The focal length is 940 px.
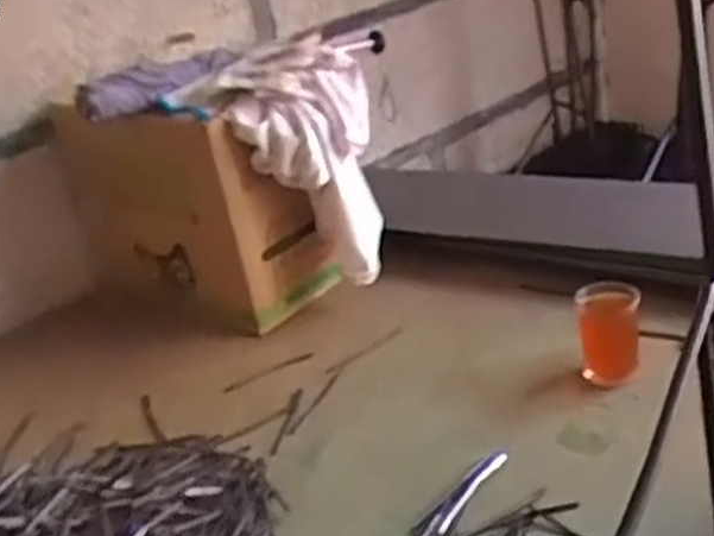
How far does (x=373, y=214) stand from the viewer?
104.5cm

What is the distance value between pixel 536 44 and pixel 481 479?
1.250 m

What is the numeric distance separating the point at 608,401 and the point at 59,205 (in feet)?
2.302

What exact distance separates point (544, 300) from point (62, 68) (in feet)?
1.968

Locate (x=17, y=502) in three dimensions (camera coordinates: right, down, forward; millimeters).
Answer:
(-239, 165, 673)

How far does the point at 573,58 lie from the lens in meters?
1.809

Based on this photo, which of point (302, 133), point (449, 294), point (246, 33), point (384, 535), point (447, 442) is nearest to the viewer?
point (384, 535)

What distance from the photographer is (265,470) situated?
2.575ft

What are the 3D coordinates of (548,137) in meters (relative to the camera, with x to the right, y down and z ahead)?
(0.352, -0.241, 1.713)

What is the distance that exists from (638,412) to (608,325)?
3.09 inches

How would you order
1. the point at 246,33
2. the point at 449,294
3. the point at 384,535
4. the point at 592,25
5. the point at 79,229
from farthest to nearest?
1. the point at 592,25
2. the point at 246,33
3. the point at 79,229
4. the point at 449,294
5. the point at 384,535

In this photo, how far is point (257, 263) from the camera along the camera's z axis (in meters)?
1.001

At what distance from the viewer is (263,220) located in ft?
3.259

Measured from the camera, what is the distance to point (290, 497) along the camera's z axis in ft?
2.462

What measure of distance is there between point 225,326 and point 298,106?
0.862 feet

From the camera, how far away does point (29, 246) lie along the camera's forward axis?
3.812 ft

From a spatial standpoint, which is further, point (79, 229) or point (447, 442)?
point (79, 229)

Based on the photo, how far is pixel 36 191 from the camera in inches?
45.01

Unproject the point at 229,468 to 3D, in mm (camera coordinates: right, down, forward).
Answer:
(-108, 171, 804)

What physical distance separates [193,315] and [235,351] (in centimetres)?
9.2

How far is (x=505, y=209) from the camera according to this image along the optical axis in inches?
45.00

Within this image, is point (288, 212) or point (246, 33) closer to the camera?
point (288, 212)

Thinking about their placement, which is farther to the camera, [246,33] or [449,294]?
[246,33]
